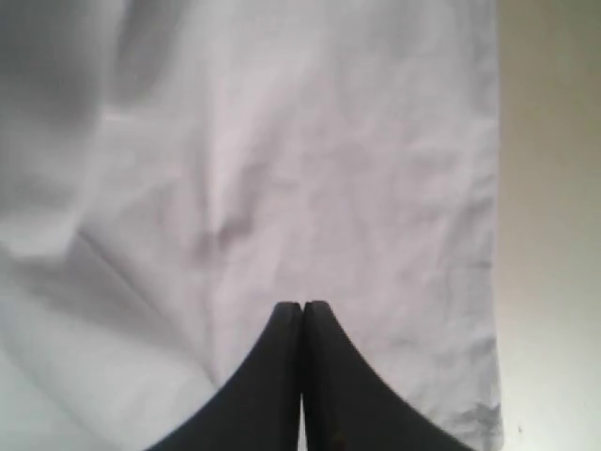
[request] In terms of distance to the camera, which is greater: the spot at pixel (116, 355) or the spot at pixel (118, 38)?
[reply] the spot at pixel (116, 355)
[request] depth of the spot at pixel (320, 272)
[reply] 18.1 centimetres
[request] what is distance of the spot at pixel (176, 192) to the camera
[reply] 16.0 centimetres
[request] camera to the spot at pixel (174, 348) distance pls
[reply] 17.7 centimetres
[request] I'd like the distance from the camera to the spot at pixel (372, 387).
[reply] 7.8 centimetres
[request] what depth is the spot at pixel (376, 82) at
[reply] 16.2 centimetres
